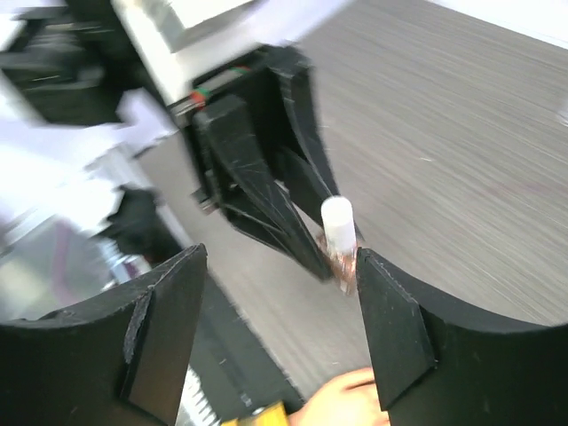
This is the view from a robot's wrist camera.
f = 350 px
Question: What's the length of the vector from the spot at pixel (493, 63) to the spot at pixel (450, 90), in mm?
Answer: 94

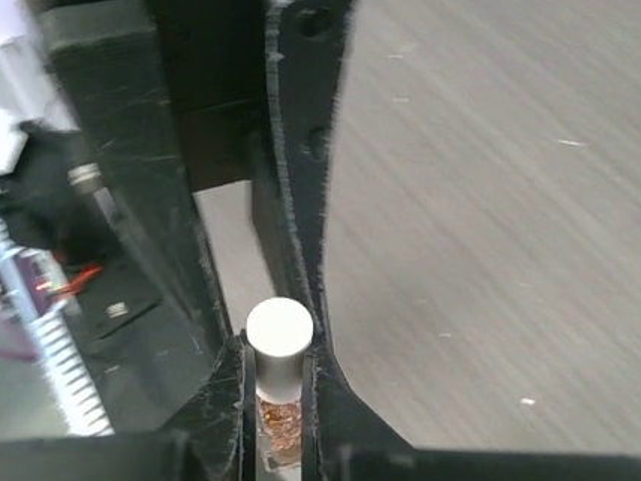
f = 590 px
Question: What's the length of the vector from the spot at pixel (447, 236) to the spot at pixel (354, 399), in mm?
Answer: 429

